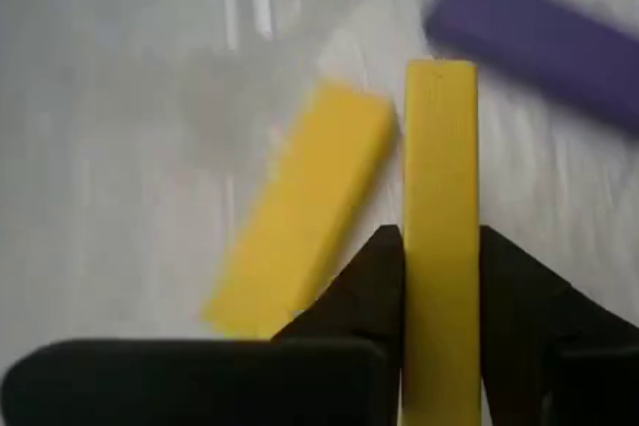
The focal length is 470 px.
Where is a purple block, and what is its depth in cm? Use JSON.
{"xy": [607, 71], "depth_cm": 13.0}
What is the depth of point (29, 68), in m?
0.159
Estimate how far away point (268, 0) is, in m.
0.157
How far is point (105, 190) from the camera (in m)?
0.144
